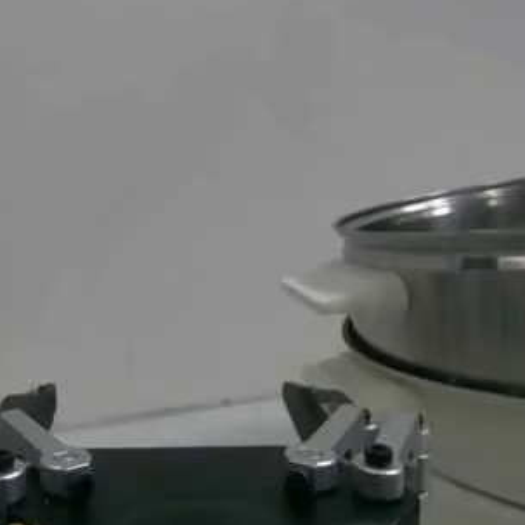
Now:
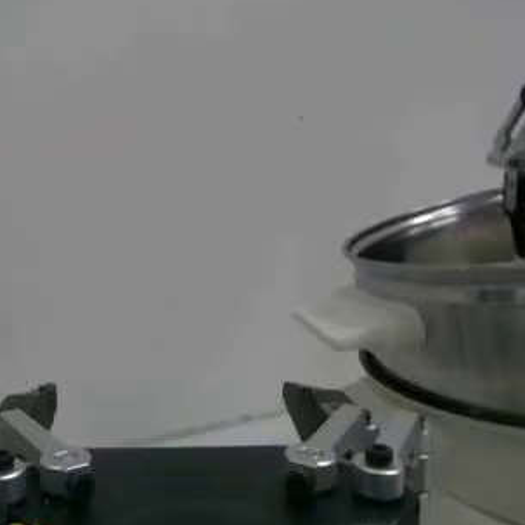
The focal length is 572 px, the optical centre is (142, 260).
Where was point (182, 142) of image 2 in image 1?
[182, 124]
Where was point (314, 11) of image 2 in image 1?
[321, 3]
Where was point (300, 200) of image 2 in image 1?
[294, 189]
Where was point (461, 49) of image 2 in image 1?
[462, 53]
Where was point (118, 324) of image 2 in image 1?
[105, 300]
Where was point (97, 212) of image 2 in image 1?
[92, 186]
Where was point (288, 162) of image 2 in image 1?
[285, 151]
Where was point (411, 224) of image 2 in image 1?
[401, 211]
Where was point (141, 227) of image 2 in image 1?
[134, 205]
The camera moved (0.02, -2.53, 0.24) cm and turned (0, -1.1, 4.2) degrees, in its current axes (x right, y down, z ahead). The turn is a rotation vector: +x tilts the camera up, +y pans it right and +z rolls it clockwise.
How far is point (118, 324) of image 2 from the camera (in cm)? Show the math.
Same point in image 1: (105, 300)
Lens distortion: small
Without the rotation = (105, 300) rotated by (0, 1.1, -4.2) degrees = (119, 302)
Parallax in y = 302 − 324 = -22 px
Pixels from centre = 302 − 260 = 42 px
Depth = (focal length × move down − pixels from centre × move ahead) / parallax = (572 × (-2.53) − 42 × 0.24) / (-22) = (-1447.16 − 10.08) / (-22) = -1457.24 / (-22) = 66.2 cm
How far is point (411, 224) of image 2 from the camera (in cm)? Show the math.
Same point in image 1: (401, 211)
Lens distortion: small
Without the rotation = (401, 211) rotated by (0, 1.1, -4.2) degrees = (410, 191)
Parallax in y = 191 − 224 = -33 px
Pixels from centre = 191 − 260 = -69 px
Depth = (focal length × move down − pixels from centre × move ahead) / parallax = (572 × (-2.53) − (-69) × 0.24) / (-33) = (-1447.16 − (-16.56)) / (-33) = -1430.6 / (-33) = 43.4 cm
